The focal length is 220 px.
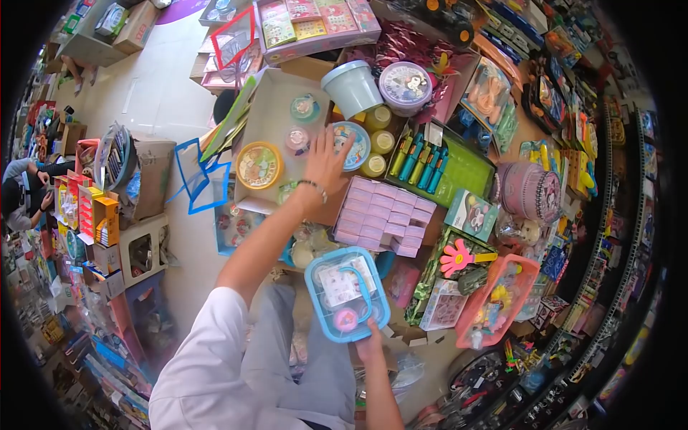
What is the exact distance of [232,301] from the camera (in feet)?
0.93

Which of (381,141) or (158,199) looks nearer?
(381,141)

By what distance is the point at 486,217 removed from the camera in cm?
61.4

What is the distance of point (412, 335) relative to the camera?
131.9cm

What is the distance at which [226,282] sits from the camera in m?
0.32

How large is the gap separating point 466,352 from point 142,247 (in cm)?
273.3

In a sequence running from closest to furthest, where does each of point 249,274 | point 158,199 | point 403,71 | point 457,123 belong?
point 249,274
point 403,71
point 457,123
point 158,199

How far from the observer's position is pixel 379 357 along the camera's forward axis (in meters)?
0.47

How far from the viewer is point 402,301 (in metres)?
0.84

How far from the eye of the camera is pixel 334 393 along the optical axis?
466mm

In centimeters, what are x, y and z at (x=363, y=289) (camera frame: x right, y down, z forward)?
(7.3, 20.0, 54.1)

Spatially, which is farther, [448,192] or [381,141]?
[448,192]

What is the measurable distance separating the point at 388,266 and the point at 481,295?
0.42m

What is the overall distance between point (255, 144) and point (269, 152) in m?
0.05

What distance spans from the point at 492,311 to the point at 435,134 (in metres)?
0.72

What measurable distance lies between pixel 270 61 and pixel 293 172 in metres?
0.34

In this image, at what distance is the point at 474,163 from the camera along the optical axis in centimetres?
68.3

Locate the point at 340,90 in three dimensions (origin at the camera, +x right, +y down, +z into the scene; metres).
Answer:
(0.013, -0.283, 0.462)

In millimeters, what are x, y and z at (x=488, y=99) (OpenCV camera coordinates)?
(502, -369, 520)

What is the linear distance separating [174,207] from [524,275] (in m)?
1.94

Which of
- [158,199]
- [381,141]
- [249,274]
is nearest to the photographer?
[249,274]

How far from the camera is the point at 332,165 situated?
1.597 ft

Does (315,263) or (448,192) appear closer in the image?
(315,263)
